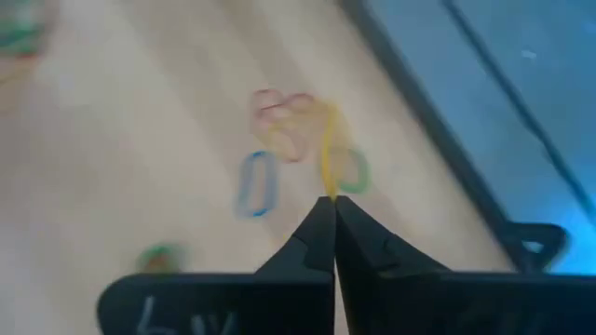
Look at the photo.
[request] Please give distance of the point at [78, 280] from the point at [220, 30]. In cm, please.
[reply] 29.5 centimetres
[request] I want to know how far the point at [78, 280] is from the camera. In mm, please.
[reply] 275 millimetres
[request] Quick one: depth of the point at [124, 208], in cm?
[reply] 29.4 centimetres
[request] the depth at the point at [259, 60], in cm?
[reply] 35.5 centimetres
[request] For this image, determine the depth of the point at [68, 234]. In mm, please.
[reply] 278 millimetres
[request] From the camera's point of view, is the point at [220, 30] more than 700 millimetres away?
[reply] No
